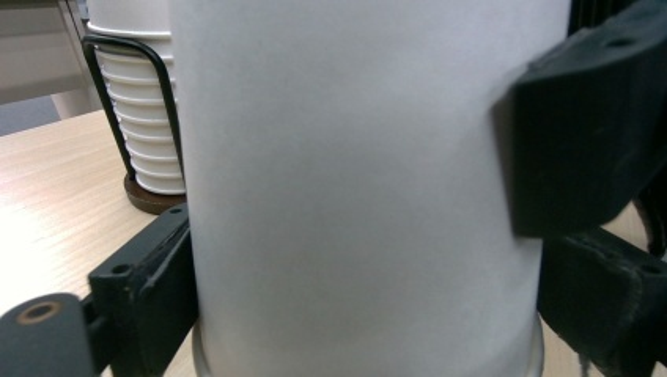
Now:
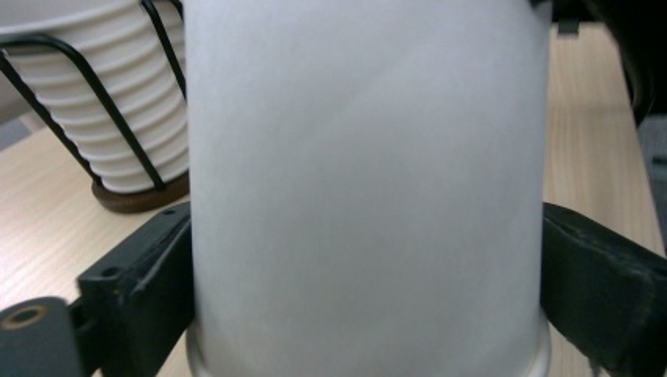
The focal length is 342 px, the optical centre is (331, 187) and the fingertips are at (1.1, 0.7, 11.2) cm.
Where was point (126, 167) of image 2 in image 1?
[166, 169]
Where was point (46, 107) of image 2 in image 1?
[112, 99]
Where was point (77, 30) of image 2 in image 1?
[168, 43]
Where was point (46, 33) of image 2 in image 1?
[139, 41]
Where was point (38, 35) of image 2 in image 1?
[132, 40]
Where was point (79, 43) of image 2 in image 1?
[166, 54]
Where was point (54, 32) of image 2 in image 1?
[147, 41]
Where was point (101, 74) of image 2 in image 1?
[174, 84]
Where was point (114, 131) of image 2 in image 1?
[168, 135]
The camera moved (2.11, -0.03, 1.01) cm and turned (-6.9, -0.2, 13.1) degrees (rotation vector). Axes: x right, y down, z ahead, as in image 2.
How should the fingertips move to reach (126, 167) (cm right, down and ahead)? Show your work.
Match in image 1: (166, 169)
Lens distortion: small
With the camera's turn undone = (166, 169) rotated by (6.9, 0.2, -13.1) degrees = (162, 166)
Shift in x = 162 - 126 = 36 px
Pixels from centre = 162 - 331 = -169 px
Depth = (focal length * move right - pixels from centre * move ahead) / shift = (342 * 2.11 - (-169) * 1.01) / 36 = (721.62 - (-170.69)) / 36 = 892.31 / 36 = 24.8 cm
Right of the camera = (x - centre x) * depth / focal length = (126 - 331) * 24.8 / 342 = -14.9 cm
Down from the camera = (y - centre y) * depth / focal length = (167 - 187) * 24.8 / 342 = -1.5 cm
Offset = (right, down, depth) - fingertips = (-14.9, -1.5, 24.8) - (1.1, 0.7, 11.2) = (-16.0, -2.2, 13.6) cm
Is that point where the fingertips would close? no
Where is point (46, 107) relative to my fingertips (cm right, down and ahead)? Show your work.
Match in image 1: (112, 99)
Lens distortion: small
With the camera's turn undone = (112, 99) rotated by (6.9, 0.2, -13.1) degrees = (88, 108)
Shift in x = 88 - 46 = 42 px
Pixels from centre = 88 - 331 = -243 px
Depth = (focal length * move right - pixels from centre * move ahead) / shift = (342 * 2.11 - (-243) * 1.01) / 42 = (721.62 - (-245.43)) / 42 = 967.05 / 42 = 23.0 cm
Right of the camera ≈ -19.4 cm
Down from the camera ≈ -5.5 cm
Offset = (right, down, depth) - fingertips = (-19.4, -5.5, 23.0) - (1.1, 0.7, 11.2) = (-20.5, -6.2, 11.8) cm
Is that point where the fingertips would close? no
